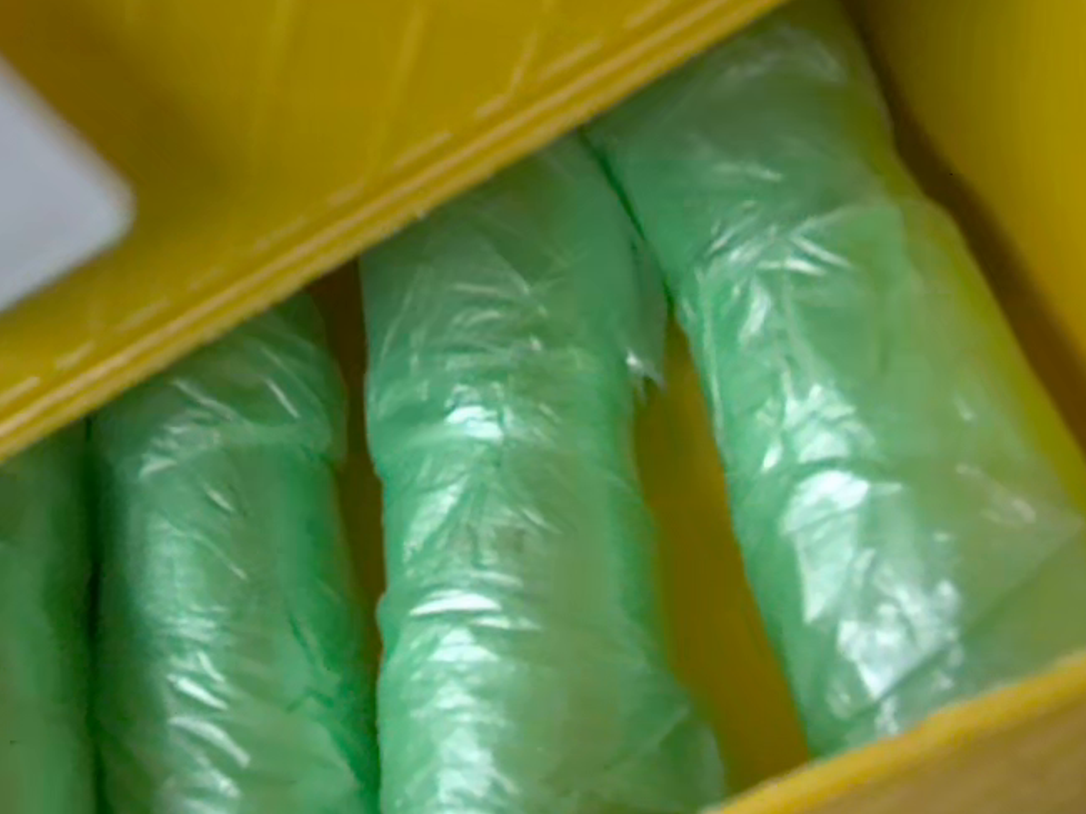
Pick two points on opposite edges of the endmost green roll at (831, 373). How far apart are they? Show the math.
Physical size ≈ 3.1 cm
Edge pixels: (712, 425), (992, 303)
Size in pixels = √((992 - 712)² + (425 - 303)²) = 305 px
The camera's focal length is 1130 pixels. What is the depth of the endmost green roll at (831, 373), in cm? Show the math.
Depth = focal length × physical size / size in pixels = 1130 × 3.1 / 305 = 11.5 cm
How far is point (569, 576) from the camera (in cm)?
12.0
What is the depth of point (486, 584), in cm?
11.8
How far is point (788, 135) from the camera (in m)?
0.123
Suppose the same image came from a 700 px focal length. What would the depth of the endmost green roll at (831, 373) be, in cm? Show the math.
Depth = focal length × physical size / size in pixels = 700 × 3.1 / 305 = 7.1 cm
